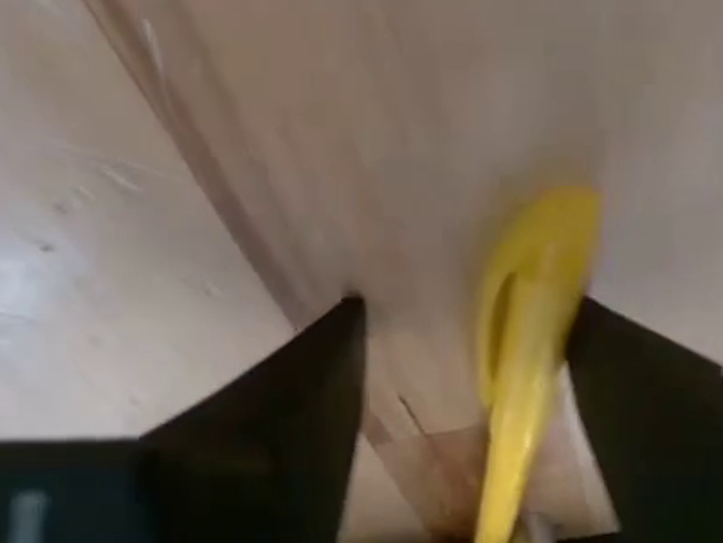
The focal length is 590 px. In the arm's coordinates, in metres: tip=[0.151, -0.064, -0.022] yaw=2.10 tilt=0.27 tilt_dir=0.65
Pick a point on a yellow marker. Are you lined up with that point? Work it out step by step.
Yellow marker: pixel (534, 276)
Spot straight below the gripper: (471, 329)
Gap right in the picture ~ 0.010 m
Gap up in the picture ~ 0.015 m
Picture right, in the arm's axes = (cos(yaw), sin(yaw)) = (cos(2.10), sin(2.10)) = (-0.505, 0.863)
Picture up, in the arm's axes = (-sin(yaw), cos(yaw)) = (-0.863, -0.505)
Move = gap right * picture right + gap up * picture up = 0.010 * (-0.505, 0.863) + 0.015 * (-0.863, -0.505) = (-0.018, 0.001) m
Goal = tip + move = (0.151, -0.064) + (-0.018, 0.001) = (0.133, -0.063) m
Distance to move = sqrt((-0.018)**2 + 0.001**2) = 0.018 m
Lined up (within 0.02 m)? 0.018 < 0.02, so yes
